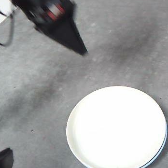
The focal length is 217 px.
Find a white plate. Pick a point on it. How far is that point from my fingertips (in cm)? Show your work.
Where the fingertips would meet: at (94, 154), depth ≈ 12.3 cm
White plate: at (117, 129), depth ≈ 46.8 cm
Ahead = object depth - fingertip depth = 46.8 - 12.3 = 34.5 cm
Right of the fingertips ≈ 5.1 cm
Down from the fingertips ≈ 3.1 cm
Distance = √(ahead² + right² + down²) = √(34.5² + 5.1² + 3.1²) = 35.0 cm
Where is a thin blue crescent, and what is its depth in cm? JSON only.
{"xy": [144, 167], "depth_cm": 38.8}
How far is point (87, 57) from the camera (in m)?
0.648
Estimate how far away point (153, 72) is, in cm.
55.3
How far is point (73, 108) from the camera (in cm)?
54.0
